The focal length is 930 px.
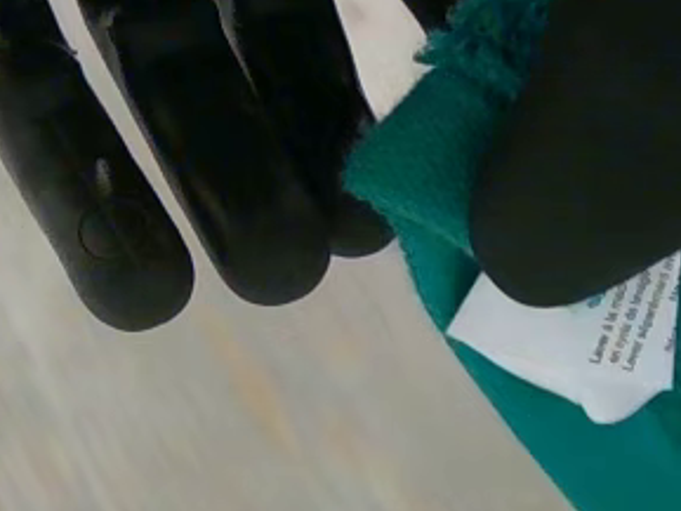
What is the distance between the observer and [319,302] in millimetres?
605

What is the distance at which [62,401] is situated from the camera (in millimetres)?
621

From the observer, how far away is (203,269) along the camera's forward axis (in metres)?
0.63

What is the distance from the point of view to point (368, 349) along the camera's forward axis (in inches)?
23.06

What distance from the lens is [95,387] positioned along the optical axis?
2.033 feet

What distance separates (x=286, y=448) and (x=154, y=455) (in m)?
0.09

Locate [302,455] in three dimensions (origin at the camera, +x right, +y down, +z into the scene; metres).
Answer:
(-0.023, 0.125, 0.570)

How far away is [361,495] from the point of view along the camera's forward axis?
1.812 feet

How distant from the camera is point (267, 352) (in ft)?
1.97

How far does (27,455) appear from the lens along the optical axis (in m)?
0.61

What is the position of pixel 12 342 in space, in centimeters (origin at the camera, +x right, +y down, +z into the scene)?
(-22.6, 6.1, 64.6)

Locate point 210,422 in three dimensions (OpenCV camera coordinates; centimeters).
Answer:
(-8.3, 10.8, 59.2)

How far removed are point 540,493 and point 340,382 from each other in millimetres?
141

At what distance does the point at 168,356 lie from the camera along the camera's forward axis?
616 millimetres
